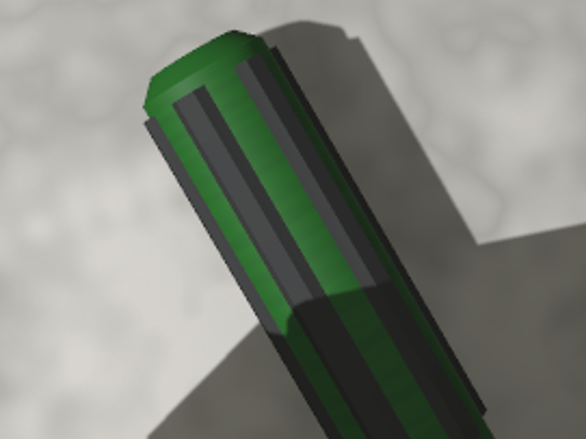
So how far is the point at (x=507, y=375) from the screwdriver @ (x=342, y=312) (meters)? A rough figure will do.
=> 0.04 m
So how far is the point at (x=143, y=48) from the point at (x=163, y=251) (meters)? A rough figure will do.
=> 0.03 m
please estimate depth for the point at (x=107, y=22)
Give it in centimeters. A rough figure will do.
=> 18 cm, roughly.
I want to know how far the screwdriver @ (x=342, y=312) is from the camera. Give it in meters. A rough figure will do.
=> Depth: 0.16 m.
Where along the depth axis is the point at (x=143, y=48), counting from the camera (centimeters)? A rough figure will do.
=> 18 cm, roughly.
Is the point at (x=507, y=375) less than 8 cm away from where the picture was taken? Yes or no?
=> no
